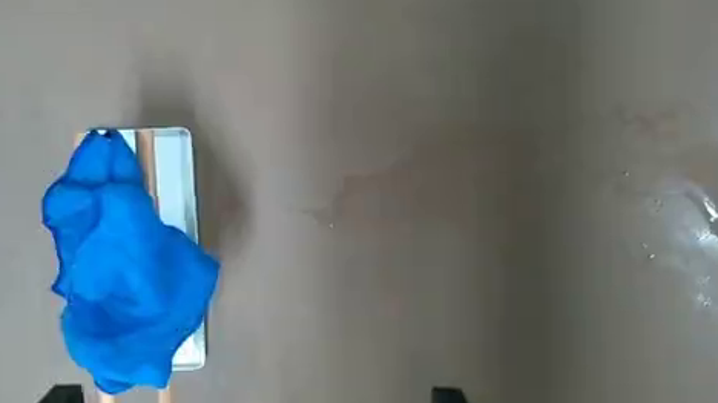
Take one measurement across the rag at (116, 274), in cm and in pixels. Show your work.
Real size ~ 15.4 cm
Edges: (50, 186), (175, 351)
Size in the image = sqrt((175 - 50)**2 + (351 - 186)**2) = 207 px
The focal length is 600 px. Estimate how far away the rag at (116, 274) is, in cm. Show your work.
Depth = focal length * real size / size in the image = 600 * 15.4 / 207 = 44.6 cm
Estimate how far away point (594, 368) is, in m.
0.63
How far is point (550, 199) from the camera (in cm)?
60.3
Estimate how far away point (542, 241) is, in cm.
60.9
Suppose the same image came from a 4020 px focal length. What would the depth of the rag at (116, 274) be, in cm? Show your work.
Depth = focal length * real size / size in the image = 4020 * 15.4 / 207 = 299.1 cm
